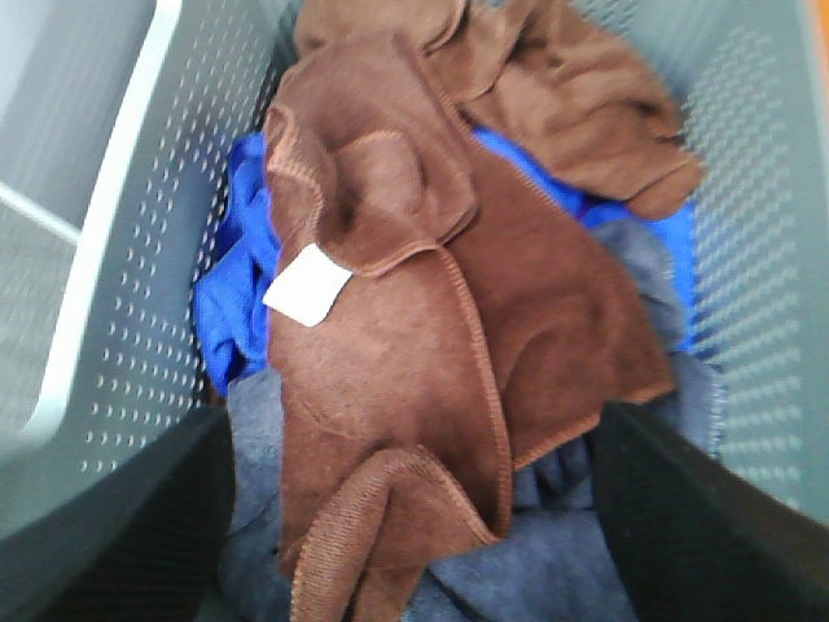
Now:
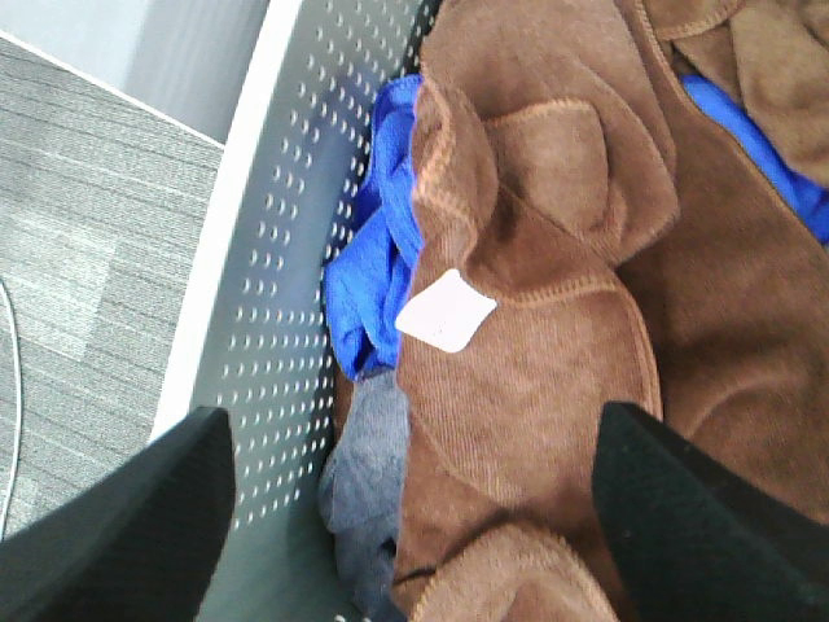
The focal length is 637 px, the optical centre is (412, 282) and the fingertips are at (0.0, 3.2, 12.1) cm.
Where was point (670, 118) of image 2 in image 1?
[464, 149]
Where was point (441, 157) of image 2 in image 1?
[289, 139]
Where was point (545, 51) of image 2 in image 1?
[365, 102]
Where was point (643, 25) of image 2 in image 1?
[436, 88]
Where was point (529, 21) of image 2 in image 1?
[349, 84]
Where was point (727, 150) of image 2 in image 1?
[507, 170]
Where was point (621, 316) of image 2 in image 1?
[445, 276]
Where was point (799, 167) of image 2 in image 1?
[559, 174]
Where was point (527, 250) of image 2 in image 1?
[368, 234]
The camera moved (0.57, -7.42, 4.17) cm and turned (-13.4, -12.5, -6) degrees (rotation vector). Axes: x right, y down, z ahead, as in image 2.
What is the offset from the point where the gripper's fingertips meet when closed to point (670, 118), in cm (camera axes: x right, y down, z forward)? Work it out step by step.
Same point in image 1: (464, 149)
Lens distortion: small
With the camera's turn undone = (464, 149) rotated by (13.4, 12.5, 6) degrees = (644, -14)
Shift in y = -14 - 118 = -132 px
Pixels from centre = -14 - 282 = -296 px
Depth = (focal length * move down - pixels from centre * move ahead) / shift = (637 * (-7.42) - (-296) * 4.17) / (-132) = (-4726.54 - (-1234.32)) / (-132) = -3492.22 / (-132) = 26.5 cm
Right of the camera = (x - centre x) * depth / focal length = (670 - 412) * 26.5 / 637 = 10.7 cm
Down from the camera = (y - centre y) * depth / focal length = (118 - 282) * 26.5 / 637 = -6.8 cm
From the fingertips = (right, down, depth) - fingertips = (10.7, -6.8, 26.5) - (0.0, 3.2, 12.1) = (10.7, -10.0, 14.4) cm
If I closed now, would that point be between the fingertips? no
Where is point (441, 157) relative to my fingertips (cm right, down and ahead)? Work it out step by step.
Same point in image 1: (289, 139)
Lens distortion: small
With the camera's turn undone = (289, 139) rotated by (13.4, 12.5, 6) degrees = (450, -32)
Shift in y = -32 - 157 = -189 px
Pixels from centre = -32 - 282 = -314 px
Depth = (focal length * move down - pixels from centre * move ahead) / shift = (637 * (-7.42) - (-314) * 4.17) / (-189) = (-4726.54 - (-1309.38)) / (-189) = -3417.16 / (-189) = 18.1 cm
Right of the camera = (x - centre x) * depth / focal length = (441 - 412) * 18.1 / 637 = 0.8 cm
Down from the camera = (y - centre y) * depth / focal length = (157 - 282) * 18.1 / 637 = -3.6 cm
From the fingertips = (right, down, depth) - fingertips = (0.8, -3.6, 18.1) - (0.0, 3.2, 12.1) = (0.8, -6.8, 6.0) cm
If I closed now, would that point be between the fingertips? no
